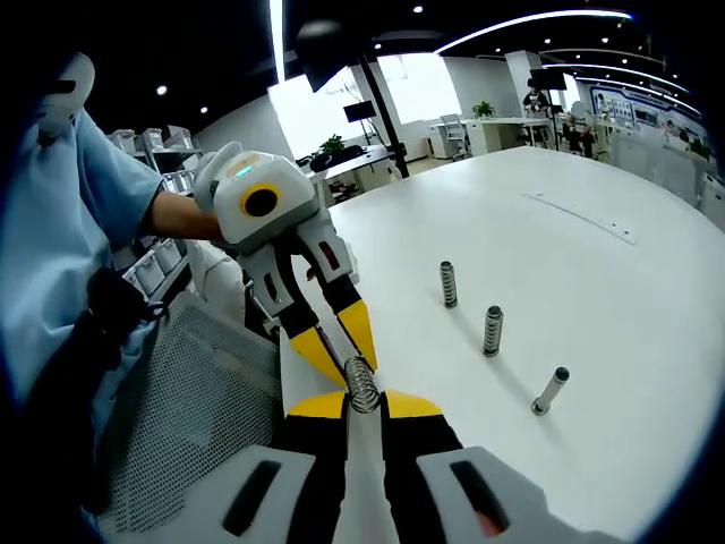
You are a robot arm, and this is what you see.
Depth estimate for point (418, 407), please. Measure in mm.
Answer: Point (418, 407) sits about 88 millimeters away.
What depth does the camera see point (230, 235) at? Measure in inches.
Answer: It's about 6.0 inches away.
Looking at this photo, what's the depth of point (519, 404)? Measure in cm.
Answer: It's roughly 15.3 centimeters from the lens.
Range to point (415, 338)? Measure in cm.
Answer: Roughly 25.3 centimeters from the viewpoint.
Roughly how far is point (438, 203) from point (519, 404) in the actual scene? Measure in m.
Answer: approx 0.476 meters
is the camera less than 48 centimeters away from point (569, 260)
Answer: Yes.
